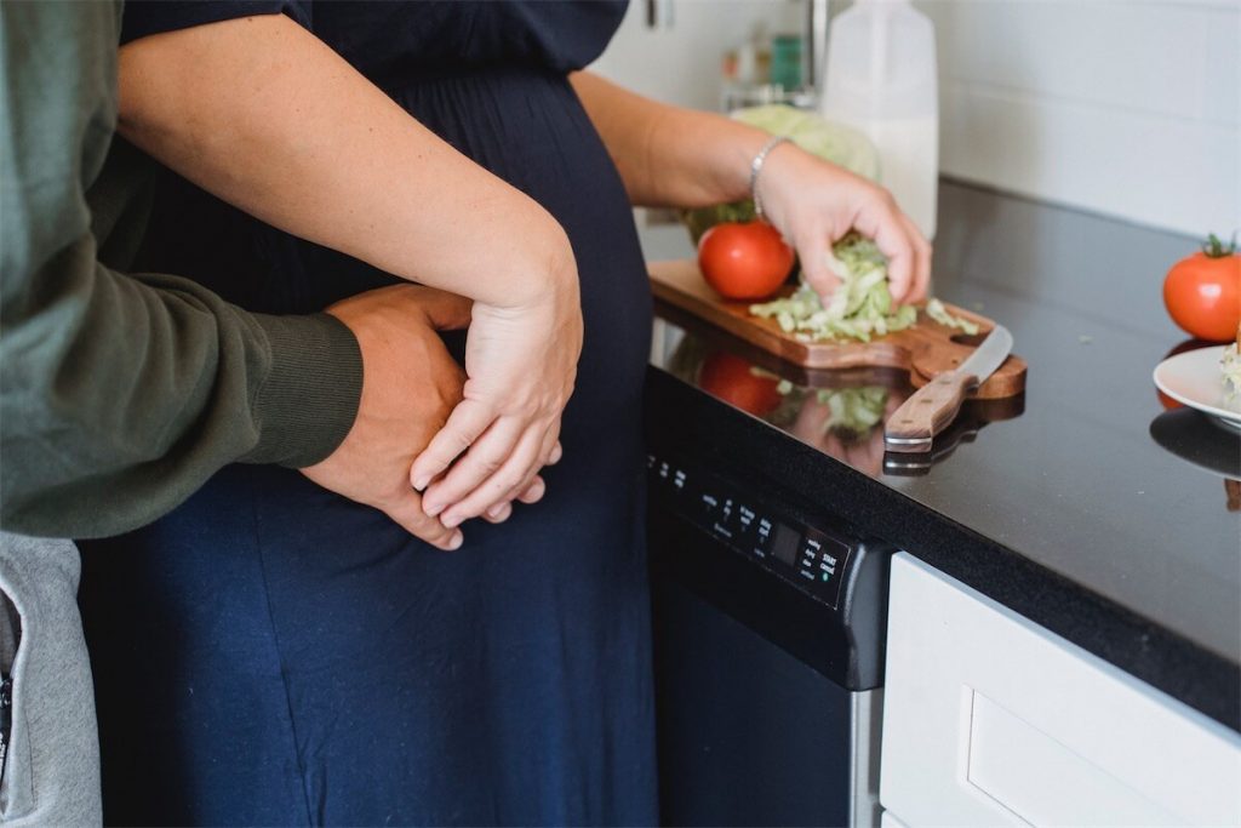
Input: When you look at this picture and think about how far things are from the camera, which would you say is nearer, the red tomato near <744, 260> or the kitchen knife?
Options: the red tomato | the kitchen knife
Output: the kitchen knife
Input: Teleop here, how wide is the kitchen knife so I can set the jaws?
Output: 0.03 metres
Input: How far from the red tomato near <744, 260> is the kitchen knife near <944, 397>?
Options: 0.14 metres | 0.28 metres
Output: 0.28 metres
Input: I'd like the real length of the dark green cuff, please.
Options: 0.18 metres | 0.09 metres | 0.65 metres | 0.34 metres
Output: 0.09 metres
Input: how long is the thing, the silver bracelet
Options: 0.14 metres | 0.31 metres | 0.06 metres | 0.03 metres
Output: 0.06 metres
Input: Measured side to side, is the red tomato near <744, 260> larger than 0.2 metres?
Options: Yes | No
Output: No
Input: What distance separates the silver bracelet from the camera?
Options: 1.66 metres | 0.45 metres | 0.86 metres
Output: 1.66 metres
